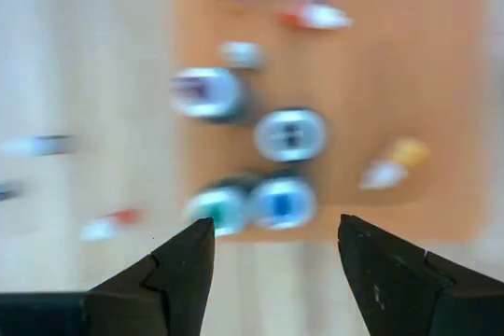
To crop this photo so the yellow-tipped dropper at pixel <393, 157> is cut out but the red-tipped dropper at pixel <313, 15> stays in, which side should be trimmed: right or left?
Answer: right
Copying the photo's arrangement of the yellow-tipped dropper at pixel <393, 157> and the green-capped bottle at pixel <218, 207> onto a shelf, which side would the yellow-tipped dropper at pixel <393, 157> occupy, right or left?
Answer: right
Suppose the green-capped bottle at pixel <218, 207> is rotated so it points at the red-tipped dropper at pixel <313, 15>. Does it then point right or left in the camera's view?
Answer: right
Turn the image upside down: which of the red-tipped dropper at pixel <313, 15> or the yellow-tipped dropper at pixel <393, 157> would now appear lower?
Answer: the red-tipped dropper
